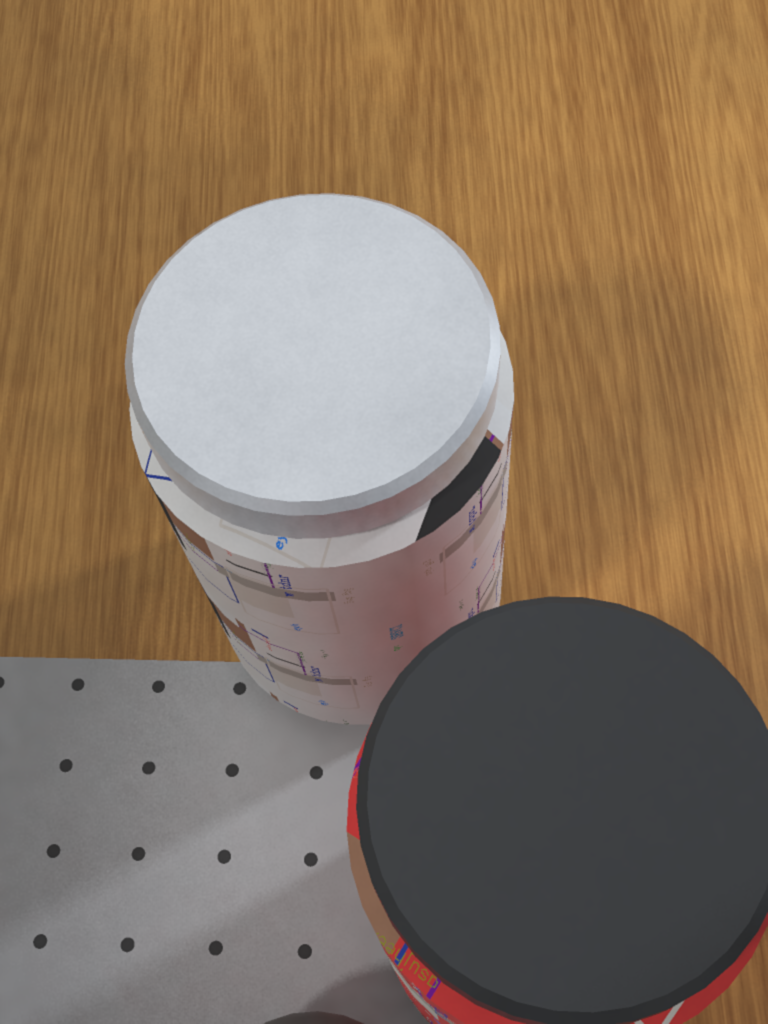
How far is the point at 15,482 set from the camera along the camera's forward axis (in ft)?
1.35

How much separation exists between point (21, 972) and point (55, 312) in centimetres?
21.3

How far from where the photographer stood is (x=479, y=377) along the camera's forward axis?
0.825 ft

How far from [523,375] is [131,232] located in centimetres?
14.8

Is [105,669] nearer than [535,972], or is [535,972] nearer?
[535,972]

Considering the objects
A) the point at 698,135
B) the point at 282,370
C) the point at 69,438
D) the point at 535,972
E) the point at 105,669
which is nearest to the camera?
the point at 535,972

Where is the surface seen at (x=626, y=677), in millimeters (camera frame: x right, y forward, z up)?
(42, 222, -29)

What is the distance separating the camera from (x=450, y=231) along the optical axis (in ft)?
1.45

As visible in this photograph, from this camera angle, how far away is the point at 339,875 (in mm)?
353

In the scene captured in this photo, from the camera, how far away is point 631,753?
216 millimetres

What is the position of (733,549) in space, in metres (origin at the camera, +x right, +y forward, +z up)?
(0.105, 0.387, -0.011)

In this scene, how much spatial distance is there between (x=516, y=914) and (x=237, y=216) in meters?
0.15

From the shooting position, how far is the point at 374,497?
243 millimetres

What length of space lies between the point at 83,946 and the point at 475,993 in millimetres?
180

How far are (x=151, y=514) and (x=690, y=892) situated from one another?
24.0 centimetres

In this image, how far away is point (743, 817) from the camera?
21.0 centimetres

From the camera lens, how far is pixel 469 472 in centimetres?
26.2

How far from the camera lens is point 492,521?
29.2cm

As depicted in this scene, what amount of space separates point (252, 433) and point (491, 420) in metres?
0.05

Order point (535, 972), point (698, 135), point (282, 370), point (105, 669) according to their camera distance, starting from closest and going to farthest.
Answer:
point (535, 972), point (282, 370), point (105, 669), point (698, 135)

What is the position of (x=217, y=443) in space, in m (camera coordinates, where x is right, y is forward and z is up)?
(-0.032, 0.249, 0.013)

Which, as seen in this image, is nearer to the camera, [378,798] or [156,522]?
[378,798]

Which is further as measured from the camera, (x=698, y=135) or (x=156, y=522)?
(x=698, y=135)
